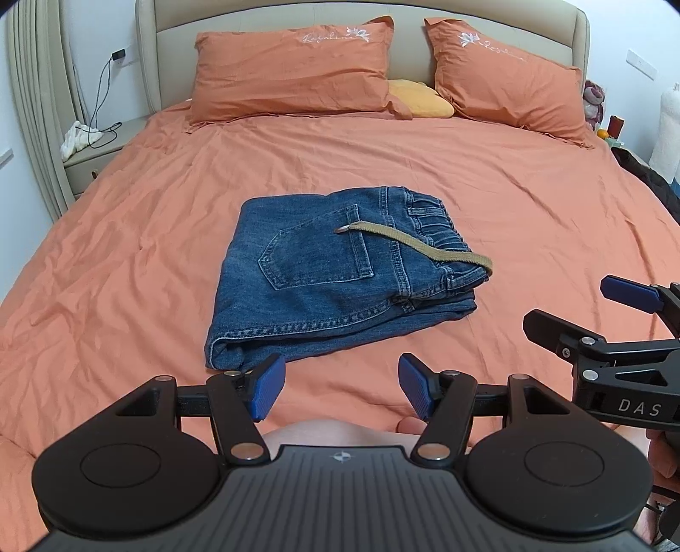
- How much farther away does the orange bed sheet at pixel [149, 238] sit than the khaki drawstring at pixel [421, 246]? A rough figure will do. Tell me briefly.
- By about 10 cm.
- Which would the camera see as farther away: the yellow cushion at pixel [421, 100] or pixel [552, 343]? Tell me briefly.
- Looks like the yellow cushion at pixel [421, 100].
- Pixel [168, 251] vs the bedside table at pixel [92, 155]: is the first one nearer the camera? Return a boolean.
- true
